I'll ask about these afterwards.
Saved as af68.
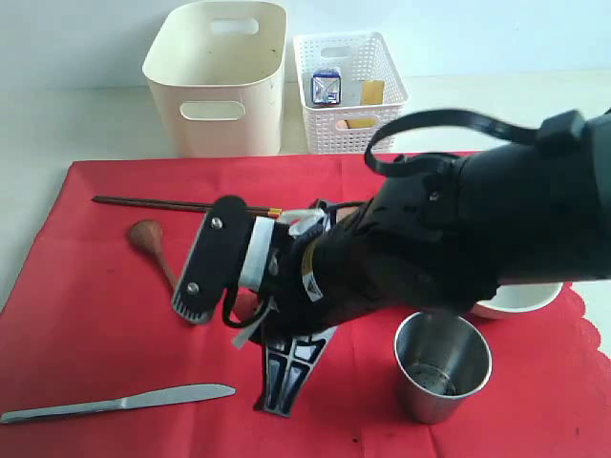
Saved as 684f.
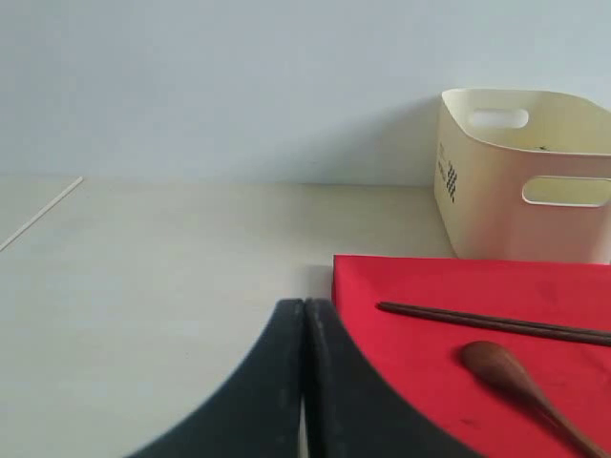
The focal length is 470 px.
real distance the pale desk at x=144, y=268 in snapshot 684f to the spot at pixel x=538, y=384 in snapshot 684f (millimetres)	379
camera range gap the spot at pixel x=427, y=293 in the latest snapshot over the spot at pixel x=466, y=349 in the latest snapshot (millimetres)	74
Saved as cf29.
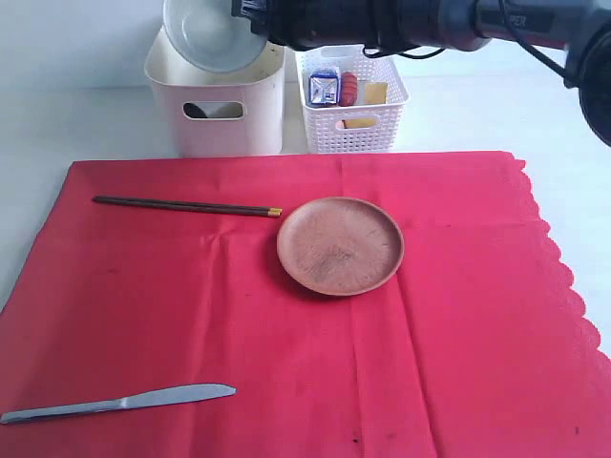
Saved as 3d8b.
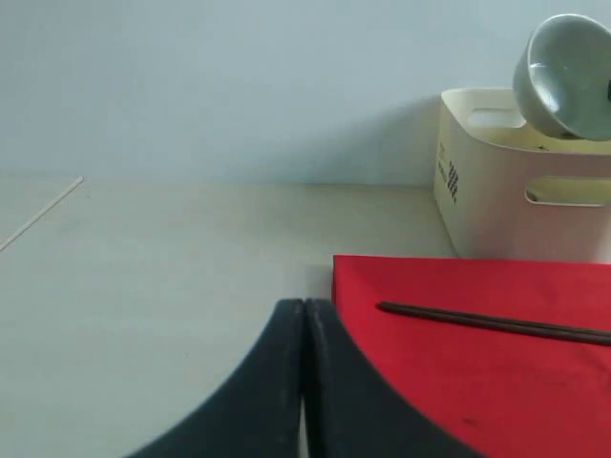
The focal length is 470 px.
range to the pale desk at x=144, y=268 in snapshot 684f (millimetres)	501
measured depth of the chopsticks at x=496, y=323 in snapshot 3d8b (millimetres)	408
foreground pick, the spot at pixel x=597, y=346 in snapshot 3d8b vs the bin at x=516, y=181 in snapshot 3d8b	spot at pixel x=597, y=346 in snapshot 3d8b
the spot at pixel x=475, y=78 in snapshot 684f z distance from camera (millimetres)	623
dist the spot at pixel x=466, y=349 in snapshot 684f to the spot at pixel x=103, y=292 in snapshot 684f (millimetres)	339
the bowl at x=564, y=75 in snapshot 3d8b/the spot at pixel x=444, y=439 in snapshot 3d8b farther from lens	bowl at x=564, y=75 in snapshot 3d8b
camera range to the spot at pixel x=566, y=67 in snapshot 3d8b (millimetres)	487
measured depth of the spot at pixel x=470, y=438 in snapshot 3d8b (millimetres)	304
